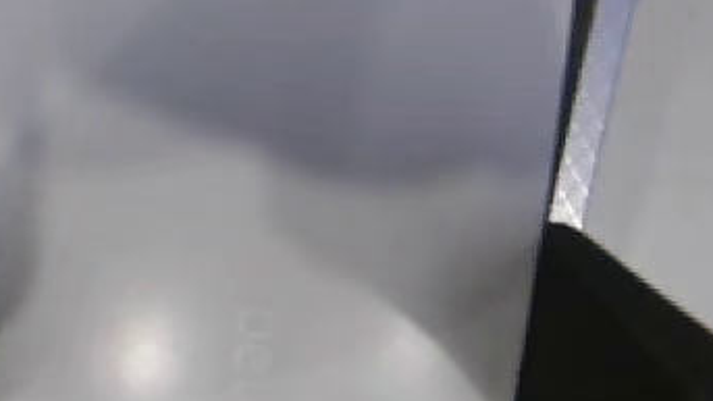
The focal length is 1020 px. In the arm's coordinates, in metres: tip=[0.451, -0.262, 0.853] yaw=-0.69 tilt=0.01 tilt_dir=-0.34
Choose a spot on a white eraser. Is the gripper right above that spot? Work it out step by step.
White eraser: pixel (260, 90)
Going straight down, the gripper lands at: (234, 288)
Error right in the picture: about 0.002 m
Error up in the picture: about 0.029 m
Picture right, in the arm's axes = (cos(yaw), sin(yaw)) = (cos(-0.69), sin(-0.69)) = (0.771, -0.637)
Picture up, in the arm's axes = (-sin(yaw), cos(yaw)) = (0.637, 0.771)
Move = error right * picture right + error up * picture up = 0.002 * (0.771, -0.637) + 0.029 * (0.637, 0.771) = (0.020, 0.021) m
Target = tip + move = (0.451, -0.262) + (0.020, 0.021) = (0.471, -0.241) m
Distance to move = sqrt(0.020^2 + 0.021^2) = 0.029 m
Lined up (within 0.02 m)? 0.029 >= 0.02, so no
